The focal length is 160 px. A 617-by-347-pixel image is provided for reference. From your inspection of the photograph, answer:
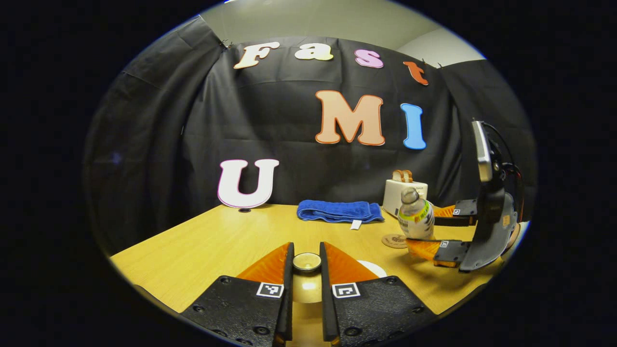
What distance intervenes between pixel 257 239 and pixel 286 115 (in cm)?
68.2

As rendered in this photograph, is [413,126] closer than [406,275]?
No

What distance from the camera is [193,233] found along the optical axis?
30.9cm

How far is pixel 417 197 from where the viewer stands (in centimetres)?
21.1

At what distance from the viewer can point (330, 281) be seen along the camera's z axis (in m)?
0.083

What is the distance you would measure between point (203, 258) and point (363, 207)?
630mm

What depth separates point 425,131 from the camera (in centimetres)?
71.4

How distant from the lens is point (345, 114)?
0.715 m

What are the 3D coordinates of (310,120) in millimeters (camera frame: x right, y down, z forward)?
(8, -324, 750)

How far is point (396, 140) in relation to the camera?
0.745 meters

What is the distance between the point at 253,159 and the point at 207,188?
0.320 metres

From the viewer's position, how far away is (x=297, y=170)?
32.22 inches

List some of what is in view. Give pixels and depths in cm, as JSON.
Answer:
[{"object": "toaster", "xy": [394, 194], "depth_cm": 62.3}, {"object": "table", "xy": [203, 246], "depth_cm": 26.6}]

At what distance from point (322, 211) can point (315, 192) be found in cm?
24.6

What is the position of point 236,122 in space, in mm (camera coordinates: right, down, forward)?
(-420, -352, 780)

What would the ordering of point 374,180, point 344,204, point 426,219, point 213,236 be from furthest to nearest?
1. point 374,180
2. point 344,204
3. point 213,236
4. point 426,219

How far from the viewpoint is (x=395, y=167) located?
772 millimetres

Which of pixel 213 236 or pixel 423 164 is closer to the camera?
pixel 213 236
